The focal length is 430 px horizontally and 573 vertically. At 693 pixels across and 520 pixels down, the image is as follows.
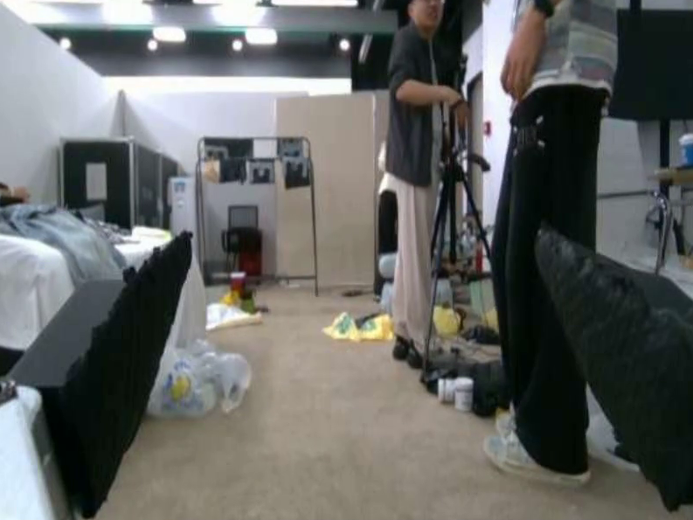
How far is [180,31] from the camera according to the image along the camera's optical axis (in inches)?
272.62

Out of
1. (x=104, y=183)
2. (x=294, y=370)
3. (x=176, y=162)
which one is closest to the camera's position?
(x=294, y=370)

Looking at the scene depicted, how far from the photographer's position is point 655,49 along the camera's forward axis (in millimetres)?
2949

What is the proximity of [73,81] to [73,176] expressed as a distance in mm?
944

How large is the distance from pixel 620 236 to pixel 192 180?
4461mm

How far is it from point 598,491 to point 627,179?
874mm

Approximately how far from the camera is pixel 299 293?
5.055m

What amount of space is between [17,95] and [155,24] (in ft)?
10.497

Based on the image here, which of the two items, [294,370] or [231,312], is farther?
[231,312]

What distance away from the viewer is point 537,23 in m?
1.100

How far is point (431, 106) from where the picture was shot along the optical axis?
7.528ft

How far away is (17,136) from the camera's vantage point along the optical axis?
12.740 ft

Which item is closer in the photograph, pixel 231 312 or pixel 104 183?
pixel 231 312

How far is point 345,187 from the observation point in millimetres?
5489

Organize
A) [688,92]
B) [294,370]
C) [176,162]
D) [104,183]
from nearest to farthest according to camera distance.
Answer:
[294,370] → [688,92] → [104,183] → [176,162]

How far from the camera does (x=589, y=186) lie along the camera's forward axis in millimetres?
1231

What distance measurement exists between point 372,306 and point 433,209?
200.0 centimetres

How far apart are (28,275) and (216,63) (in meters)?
6.511

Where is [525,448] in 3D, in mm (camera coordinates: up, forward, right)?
(-448, 1372, 564)

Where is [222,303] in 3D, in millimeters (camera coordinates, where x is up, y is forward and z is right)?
(-290, 3748, -1103)

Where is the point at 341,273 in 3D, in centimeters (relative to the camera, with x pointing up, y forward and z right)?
(-13.4, 552.3, -7.5)

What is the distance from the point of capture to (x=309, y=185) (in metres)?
5.268

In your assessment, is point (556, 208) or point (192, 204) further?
point (192, 204)
